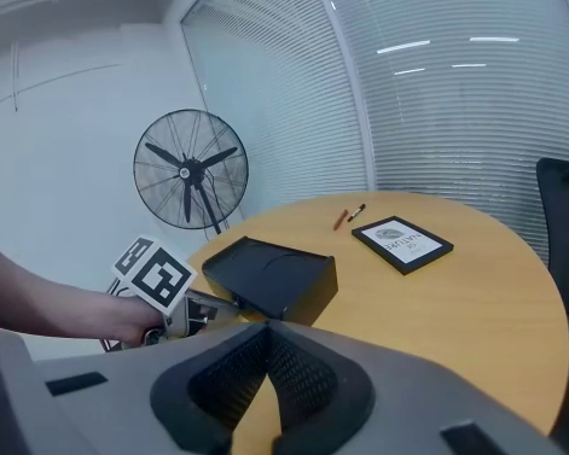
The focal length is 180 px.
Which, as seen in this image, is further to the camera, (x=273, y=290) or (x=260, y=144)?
(x=260, y=144)

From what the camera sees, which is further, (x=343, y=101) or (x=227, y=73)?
(x=227, y=73)

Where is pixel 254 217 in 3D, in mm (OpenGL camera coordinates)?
(-140, 45, -840)

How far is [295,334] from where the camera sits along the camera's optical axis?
0.285 ft

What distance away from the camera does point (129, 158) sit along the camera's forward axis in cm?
102.0

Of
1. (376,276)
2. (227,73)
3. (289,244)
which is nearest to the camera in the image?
(376,276)

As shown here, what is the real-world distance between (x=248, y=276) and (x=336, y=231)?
325mm

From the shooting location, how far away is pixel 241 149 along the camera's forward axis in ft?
3.435

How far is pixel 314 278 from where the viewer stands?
0.270m

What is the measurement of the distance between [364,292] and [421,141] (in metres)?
0.737

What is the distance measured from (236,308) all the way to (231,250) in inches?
6.56

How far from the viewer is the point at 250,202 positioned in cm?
144.3

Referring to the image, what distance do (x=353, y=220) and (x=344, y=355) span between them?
0.555 meters

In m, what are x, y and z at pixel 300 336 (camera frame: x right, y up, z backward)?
(0.009, -0.056, -0.086)

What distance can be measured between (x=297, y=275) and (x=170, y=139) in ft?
3.778

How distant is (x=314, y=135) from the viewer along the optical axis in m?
0.915

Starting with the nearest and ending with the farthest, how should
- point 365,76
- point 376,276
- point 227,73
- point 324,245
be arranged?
1. point 376,276
2. point 324,245
3. point 365,76
4. point 227,73

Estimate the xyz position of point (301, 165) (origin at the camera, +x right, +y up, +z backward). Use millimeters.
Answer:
(102, 361, -1047)

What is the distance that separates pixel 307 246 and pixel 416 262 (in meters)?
0.267

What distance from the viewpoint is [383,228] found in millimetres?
470

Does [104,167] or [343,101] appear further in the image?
[104,167]

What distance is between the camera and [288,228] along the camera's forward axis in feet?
2.099

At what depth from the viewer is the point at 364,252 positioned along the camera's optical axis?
0.412 meters
